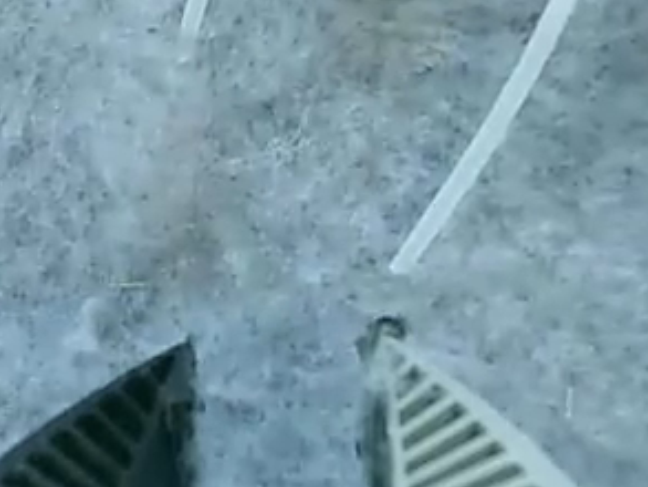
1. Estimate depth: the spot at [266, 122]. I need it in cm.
Roughly 14.8 centimetres
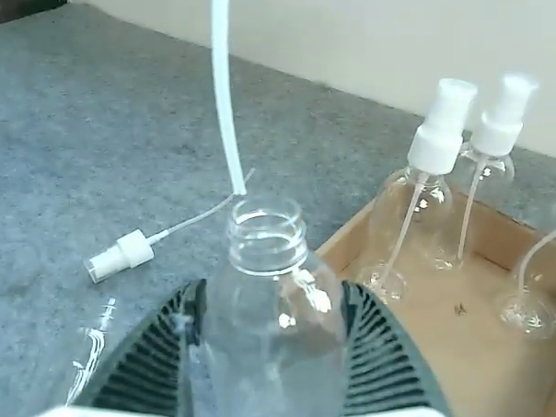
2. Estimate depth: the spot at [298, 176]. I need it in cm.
Roughly 37.3 centimetres
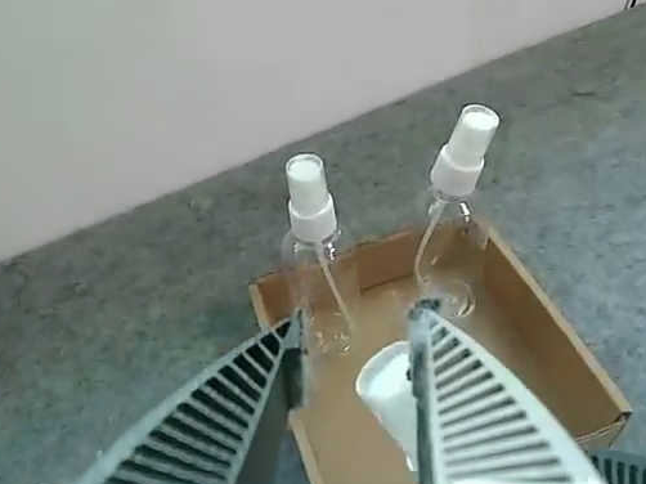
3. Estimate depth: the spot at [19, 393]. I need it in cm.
Roughly 36.5 centimetres
